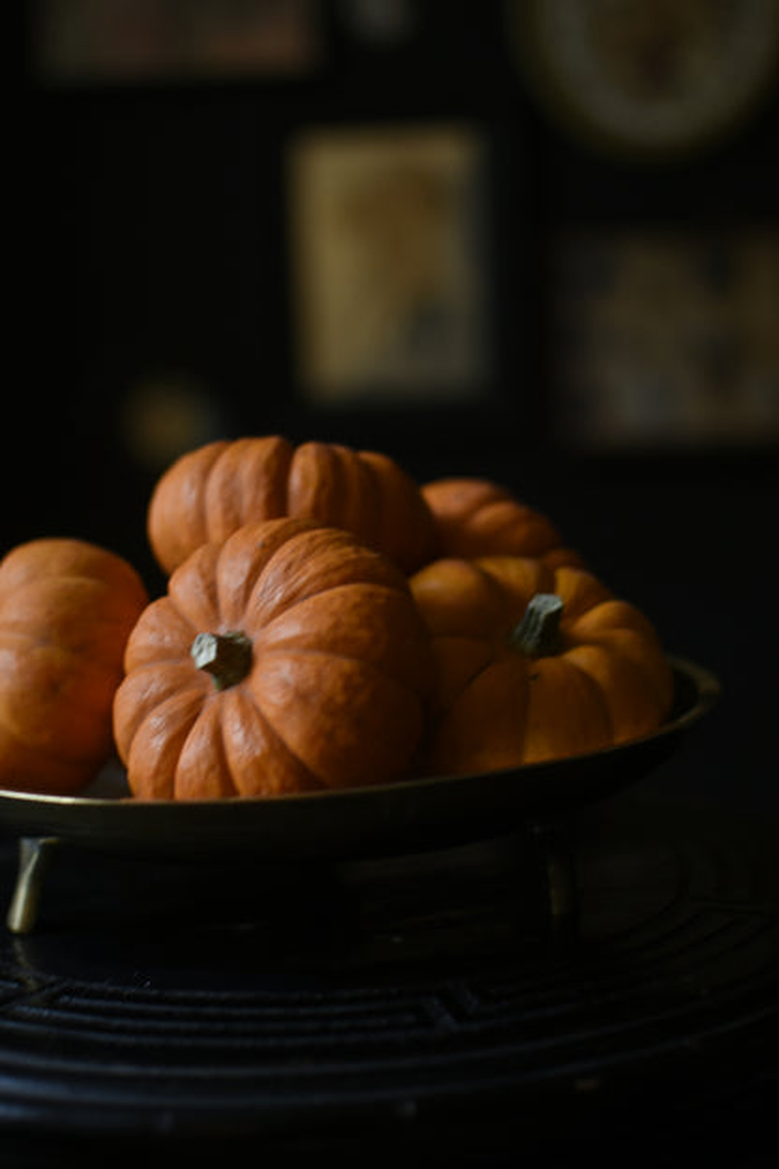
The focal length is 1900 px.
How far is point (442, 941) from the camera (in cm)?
55.5
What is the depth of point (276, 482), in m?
0.612
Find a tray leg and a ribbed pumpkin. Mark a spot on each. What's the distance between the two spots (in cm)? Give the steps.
Tray leg: at (558, 879), depth ≈ 57.0 cm
Ribbed pumpkin: at (276, 669), depth ≈ 54.1 cm
Difference in the image plane ≈ 10.5 cm
Depth difference = 57.0 - 54.1 = 2.9 cm
Total distance = sqrt(difference in the image plane^2 + depth difference^2) = sqrt(10.5^2 + 2.9^2) = 10.9 cm
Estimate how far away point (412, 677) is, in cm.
54.9
